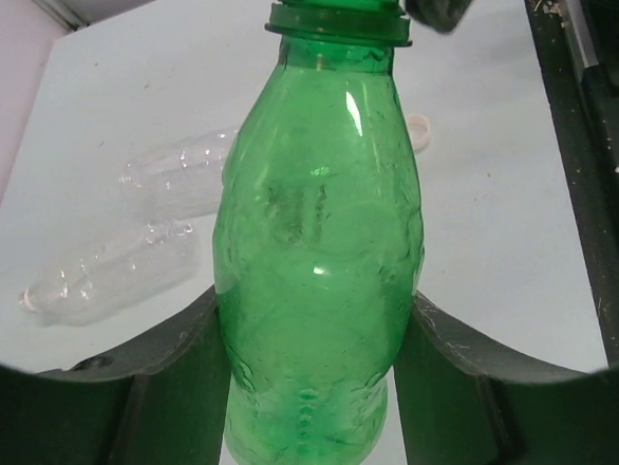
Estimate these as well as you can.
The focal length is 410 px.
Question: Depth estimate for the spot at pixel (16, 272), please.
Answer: Depth: 0.527 metres.

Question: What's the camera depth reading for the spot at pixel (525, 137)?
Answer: It's roughly 0.339 metres from the lens.

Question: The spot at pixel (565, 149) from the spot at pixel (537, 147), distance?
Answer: Just about 0.022 metres.

